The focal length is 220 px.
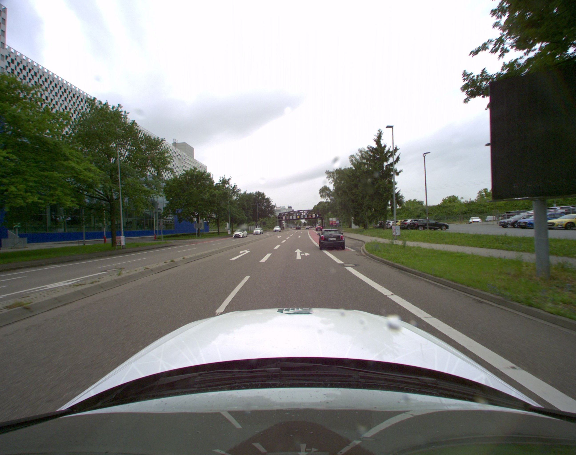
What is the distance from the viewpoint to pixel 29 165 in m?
14.8

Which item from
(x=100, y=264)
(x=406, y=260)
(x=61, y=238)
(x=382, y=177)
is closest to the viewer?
(x=406, y=260)

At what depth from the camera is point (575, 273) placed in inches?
200

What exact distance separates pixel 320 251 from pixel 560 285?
31.3 feet

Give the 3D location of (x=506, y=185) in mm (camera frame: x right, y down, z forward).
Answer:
(4907, -920, 4928)

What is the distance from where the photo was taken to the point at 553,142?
4.66 meters

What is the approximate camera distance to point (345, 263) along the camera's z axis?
8821mm

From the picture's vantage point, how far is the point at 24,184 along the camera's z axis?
14009mm

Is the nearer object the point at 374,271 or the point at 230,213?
the point at 374,271

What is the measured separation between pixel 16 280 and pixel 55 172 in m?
11.5

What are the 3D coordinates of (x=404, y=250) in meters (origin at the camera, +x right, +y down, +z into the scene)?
(5.84, 1.23, 11.18)

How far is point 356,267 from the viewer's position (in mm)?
7907

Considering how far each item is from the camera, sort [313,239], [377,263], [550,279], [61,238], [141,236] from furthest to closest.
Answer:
[141,236]
[61,238]
[313,239]
[377,263]
[550,279]

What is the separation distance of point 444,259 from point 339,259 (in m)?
4.05

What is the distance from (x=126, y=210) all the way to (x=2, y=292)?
60.8 ft

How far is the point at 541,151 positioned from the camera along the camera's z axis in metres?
4.73

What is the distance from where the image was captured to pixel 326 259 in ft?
32.7

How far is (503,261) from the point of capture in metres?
7.21

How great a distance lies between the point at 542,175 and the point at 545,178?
0.09 meters

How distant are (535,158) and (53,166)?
26270 mm

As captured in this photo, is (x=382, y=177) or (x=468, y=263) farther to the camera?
(x=382, y=177)

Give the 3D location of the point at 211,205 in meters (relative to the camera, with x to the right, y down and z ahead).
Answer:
(-17.83, -4.55, 47.68)

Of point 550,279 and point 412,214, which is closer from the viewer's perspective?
point 550,279
